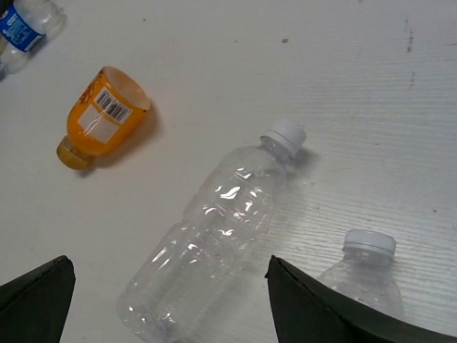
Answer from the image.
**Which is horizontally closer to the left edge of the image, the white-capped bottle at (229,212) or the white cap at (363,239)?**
the white-capped bottle

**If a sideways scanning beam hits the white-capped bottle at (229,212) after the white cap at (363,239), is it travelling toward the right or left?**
left

